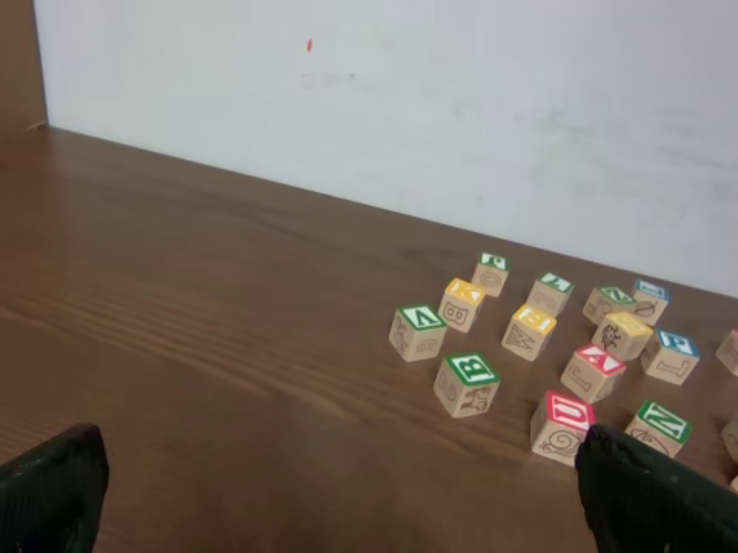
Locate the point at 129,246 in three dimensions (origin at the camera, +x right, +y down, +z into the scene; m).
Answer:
(-0.218, -0.027, 0.441)

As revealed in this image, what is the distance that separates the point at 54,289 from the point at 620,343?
0.462 metres

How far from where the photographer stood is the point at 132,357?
32.8 cm

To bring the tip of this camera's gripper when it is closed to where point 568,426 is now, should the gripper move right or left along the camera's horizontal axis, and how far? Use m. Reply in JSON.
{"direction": "right", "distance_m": 0.129}

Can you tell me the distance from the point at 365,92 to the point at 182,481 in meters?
0.455

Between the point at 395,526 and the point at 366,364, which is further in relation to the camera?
the point at 366,364

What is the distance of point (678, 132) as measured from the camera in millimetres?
537

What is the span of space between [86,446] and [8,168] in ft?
1.900

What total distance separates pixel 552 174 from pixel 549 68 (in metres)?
0.114

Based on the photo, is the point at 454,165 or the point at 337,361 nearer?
the point at 337,361

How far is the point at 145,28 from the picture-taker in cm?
57.7

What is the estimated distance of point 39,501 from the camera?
2.86 inches

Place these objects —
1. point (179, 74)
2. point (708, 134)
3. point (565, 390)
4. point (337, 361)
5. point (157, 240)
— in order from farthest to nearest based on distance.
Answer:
point (179, 74) → point (708, 134) → point (157, 240) → point (565, 390) → point (337, 361)

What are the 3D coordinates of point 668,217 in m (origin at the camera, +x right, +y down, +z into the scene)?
(0.335, -0.067, 0.580)

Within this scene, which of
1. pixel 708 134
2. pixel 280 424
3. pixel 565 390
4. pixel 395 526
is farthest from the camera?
pixel 708 134

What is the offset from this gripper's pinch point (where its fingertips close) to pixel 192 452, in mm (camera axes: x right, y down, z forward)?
(-93, 66, 182)

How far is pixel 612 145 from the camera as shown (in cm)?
55.3

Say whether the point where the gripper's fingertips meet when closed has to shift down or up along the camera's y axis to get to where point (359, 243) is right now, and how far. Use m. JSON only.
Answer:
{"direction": "up", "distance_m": 0.069}

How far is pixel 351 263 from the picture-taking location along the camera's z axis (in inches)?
19.46

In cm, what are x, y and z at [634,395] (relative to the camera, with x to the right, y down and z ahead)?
(21.0, 9.5, 40.7)

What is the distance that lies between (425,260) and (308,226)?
13.1 centimetres

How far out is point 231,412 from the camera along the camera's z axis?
30.7cm

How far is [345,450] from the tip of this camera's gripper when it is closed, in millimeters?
218

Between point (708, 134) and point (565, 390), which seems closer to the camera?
point (565, 390)

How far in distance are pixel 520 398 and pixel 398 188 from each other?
32.1 centimetres

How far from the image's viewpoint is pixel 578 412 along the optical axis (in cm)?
32.7

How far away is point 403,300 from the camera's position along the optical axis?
1.502ft
